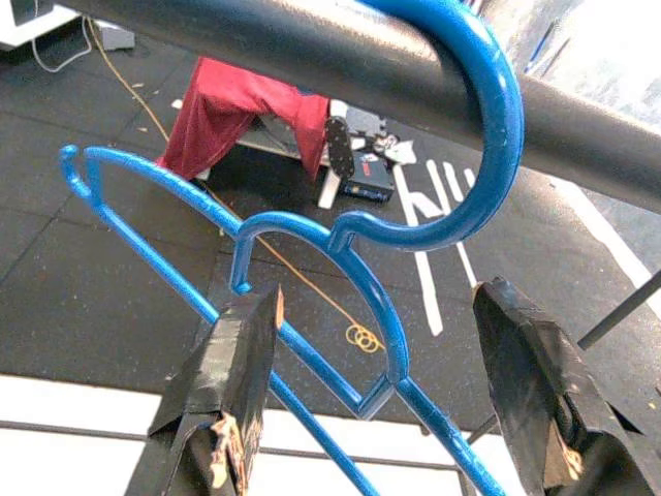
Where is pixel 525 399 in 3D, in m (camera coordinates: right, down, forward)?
(0.035, 0.029, 0.076)

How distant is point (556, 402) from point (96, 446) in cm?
91.6

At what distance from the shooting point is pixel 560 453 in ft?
0.213

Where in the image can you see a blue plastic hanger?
(310, 233)

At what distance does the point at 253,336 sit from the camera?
7.9 cm

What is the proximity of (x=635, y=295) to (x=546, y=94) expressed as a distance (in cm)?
65.6

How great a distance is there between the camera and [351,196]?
155.4cm

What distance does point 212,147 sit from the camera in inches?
45.84

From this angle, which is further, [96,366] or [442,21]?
[96,366]

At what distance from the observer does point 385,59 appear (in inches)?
3.13

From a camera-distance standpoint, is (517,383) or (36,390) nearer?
(517,383)

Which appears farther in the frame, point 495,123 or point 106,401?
point 106,401

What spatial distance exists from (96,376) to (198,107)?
27.01 inches

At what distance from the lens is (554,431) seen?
0.066m

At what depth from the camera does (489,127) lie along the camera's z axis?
0.080 metres

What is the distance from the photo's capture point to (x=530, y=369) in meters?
0.074

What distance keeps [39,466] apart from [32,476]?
16 millimetres

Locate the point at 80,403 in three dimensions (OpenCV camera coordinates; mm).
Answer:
(-492, 314, 808)
